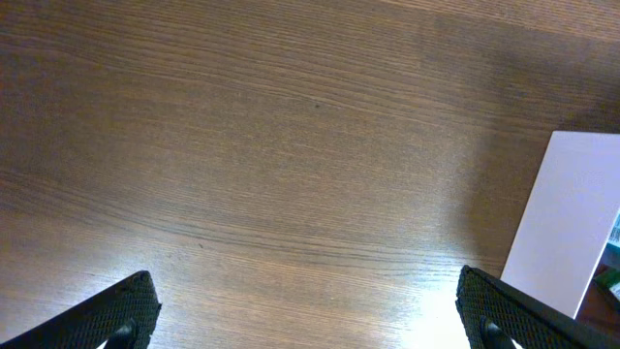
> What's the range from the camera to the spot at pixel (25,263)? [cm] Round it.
Around 35 cm
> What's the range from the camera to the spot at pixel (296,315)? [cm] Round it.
Around 36 cm
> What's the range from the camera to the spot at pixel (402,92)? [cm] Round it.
Around 31 cm
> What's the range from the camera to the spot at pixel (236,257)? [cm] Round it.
Around 35 cm
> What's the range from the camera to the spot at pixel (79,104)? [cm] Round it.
Around 32 cm
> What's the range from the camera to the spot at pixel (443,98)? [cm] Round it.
Around 31 cm
